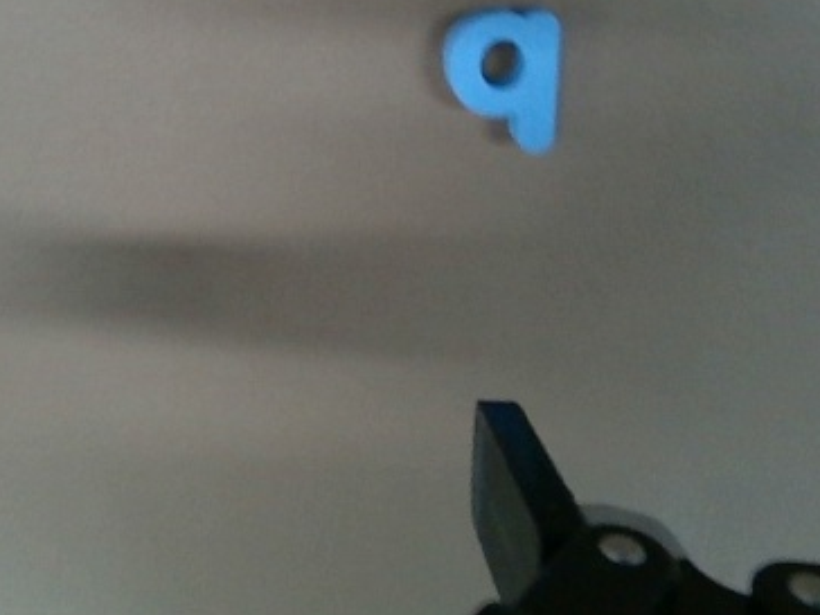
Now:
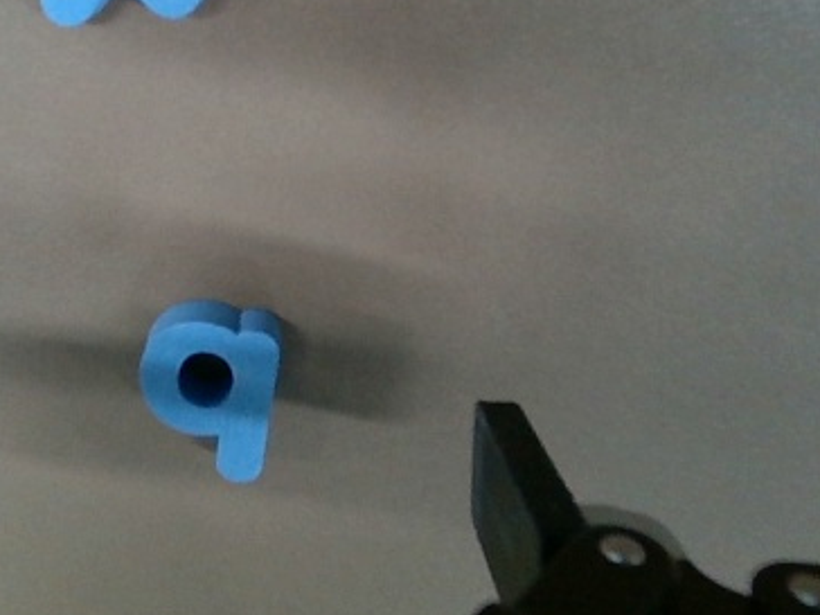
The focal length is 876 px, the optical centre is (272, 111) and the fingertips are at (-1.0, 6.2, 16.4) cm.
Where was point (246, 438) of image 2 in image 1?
[539, 113]
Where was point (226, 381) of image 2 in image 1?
[519, 63]
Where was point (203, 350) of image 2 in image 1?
[499, 36]
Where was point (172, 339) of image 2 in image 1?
[472, 31]
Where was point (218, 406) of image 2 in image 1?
[514, 87]
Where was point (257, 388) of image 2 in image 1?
[545, 67]
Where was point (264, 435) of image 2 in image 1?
[553, 109]
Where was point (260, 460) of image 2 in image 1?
[552, 132]
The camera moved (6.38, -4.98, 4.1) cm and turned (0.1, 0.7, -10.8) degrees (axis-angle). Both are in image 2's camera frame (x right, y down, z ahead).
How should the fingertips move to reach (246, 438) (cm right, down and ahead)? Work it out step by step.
In image 1: (539, 113)
Lens distortion: small
Without the rotation = (539, 113) rotated by (-0.1, -0.7, 10.8) degrees = (522, 163)
Shift in x = 522 - 246 = 276 px
Pixels from centre = 522 - 272 = 250 px
Depth = (focal length * move right - pixels from centre * move ahead) / shift = (876 * 6.38 - 250 * 4.1) / 276 = (5588.88 - 1025) / 276 = 4563.88 / 276 = 16.5 cm
Right of the camera = (x - centre x) * depth / focal length = (246 - 272) * 16.5 / 876 = -0.5 cm
Down from the camera = (y - centre y) * depth / focal length = (438 - 111) * 16.5 / 876 = 6.2 cm
Offset = (right, down, depth) - fingertips = (-0.5, 6.2, 16.5) - (-1.0, 6.2, 16.4) = (0.5, 0.0, 0.1) cm
Between the fingers? yes
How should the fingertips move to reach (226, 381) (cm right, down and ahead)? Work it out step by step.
In image 1: (519, 63)
Lens distortion: small
Without the rotation = (519, 63) rotated by (-0.1, -0.7, 10.8) degrees = (512, 111)
Shift in x = 512 - 226 = 286 px
Pixels from centre = 512 - 272 = 240 px
Depth = (focal length * move right - pixels from centre * move ahead) / shift = (876 * 6.38 - 240 * 4.1) / 286 = (5588.88 - 984) / 286 = 4604.88 / 286 = 16.1 cm
Right of the camera = (x - centre x) * depth / focal length = (226 - 272) * 16.1 / 876 = -0.8 cm
Down from the camera = (y - centre y) * depth / focal length = (381 - 111) * 16.1 / 876 = 5.0 cm
Offset = (right, down, depth) - fingertips = (-0.8, 5.0, 16.1) - (-1.0, 6.2, 16.4) = (0.2, -1.2, -0.3) cm
Between the fingers? maybe
